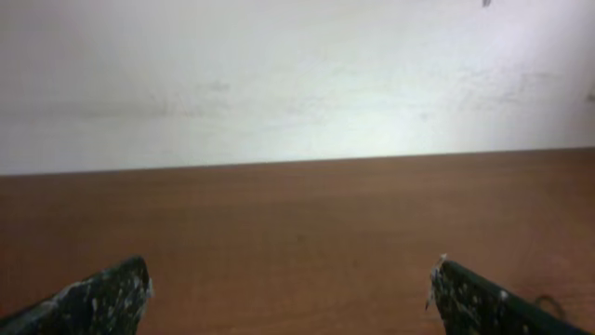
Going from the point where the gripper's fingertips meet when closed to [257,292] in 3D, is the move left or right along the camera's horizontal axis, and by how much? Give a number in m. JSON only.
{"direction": "left", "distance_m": 0.050}

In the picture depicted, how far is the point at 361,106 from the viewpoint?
65.2cm

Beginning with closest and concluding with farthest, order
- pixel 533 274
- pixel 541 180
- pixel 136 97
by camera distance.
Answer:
pixel 533 274, pixel 136 97, pixel 541 180

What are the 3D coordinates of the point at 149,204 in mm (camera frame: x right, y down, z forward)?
(-267, 65, 539)

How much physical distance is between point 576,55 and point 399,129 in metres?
0.432

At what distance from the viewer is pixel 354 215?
527 mm

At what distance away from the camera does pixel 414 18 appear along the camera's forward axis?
583 mm

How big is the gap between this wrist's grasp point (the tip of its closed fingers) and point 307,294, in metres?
0.313

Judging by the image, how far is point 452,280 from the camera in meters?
0.088

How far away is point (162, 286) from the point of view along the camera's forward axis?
38.6cm

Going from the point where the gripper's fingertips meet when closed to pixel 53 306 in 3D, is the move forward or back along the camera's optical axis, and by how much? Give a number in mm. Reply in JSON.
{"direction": "back", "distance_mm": 33}

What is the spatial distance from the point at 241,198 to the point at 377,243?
0.255 meters

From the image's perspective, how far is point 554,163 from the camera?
723mm

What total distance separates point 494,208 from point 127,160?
73.0 cm

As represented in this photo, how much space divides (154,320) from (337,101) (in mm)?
499

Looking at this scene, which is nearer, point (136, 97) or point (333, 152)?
point (136, 97)

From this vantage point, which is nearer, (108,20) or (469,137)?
(108,20)

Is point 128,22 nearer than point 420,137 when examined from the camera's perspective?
Yes

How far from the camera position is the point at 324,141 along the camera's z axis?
680mm

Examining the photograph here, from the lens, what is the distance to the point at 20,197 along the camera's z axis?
0.545 metres

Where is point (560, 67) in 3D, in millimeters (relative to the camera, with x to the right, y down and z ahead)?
(600, -231, 684)

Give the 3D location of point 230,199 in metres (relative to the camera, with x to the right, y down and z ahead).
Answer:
(-0.125, 0.058, 0.557)

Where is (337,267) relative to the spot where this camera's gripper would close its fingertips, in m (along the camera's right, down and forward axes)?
(0.057, 0.105, 0.327)

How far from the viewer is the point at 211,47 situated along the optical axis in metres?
0.554

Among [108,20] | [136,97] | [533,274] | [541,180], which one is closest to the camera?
[533,274]

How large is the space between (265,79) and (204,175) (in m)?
0.233

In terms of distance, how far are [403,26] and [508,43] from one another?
0.246m
